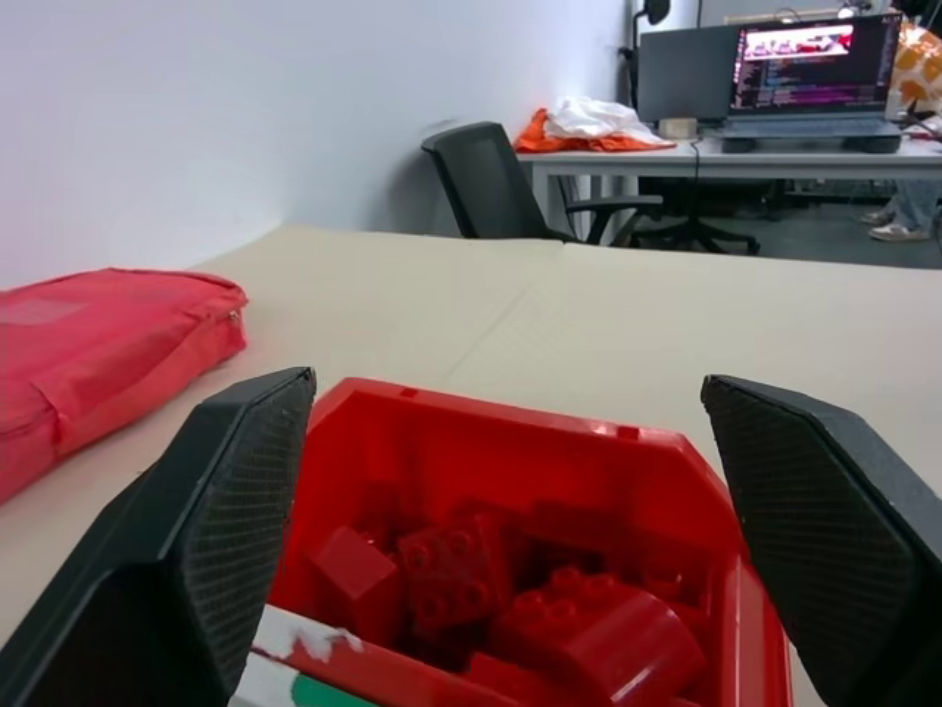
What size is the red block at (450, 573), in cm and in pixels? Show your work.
True span ≈ 3.6 cm
Edge pixels: (409, 584), (507, 559)
Apparent span = √((507 - 409)² + (584 - 559)²) = 101 px
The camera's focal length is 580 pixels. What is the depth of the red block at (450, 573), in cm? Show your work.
Distance from the camera = focal length · true span / apparent span = 580 · 3.6 / 101 = 20.7 cm
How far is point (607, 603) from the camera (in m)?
0.18
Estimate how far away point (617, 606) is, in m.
0.18
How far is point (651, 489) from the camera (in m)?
0.20
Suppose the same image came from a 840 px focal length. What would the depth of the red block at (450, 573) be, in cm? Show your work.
Distance from the camera = focal length · true span / apparent span = 840 · 3.6 / 101 = 29.9 cm
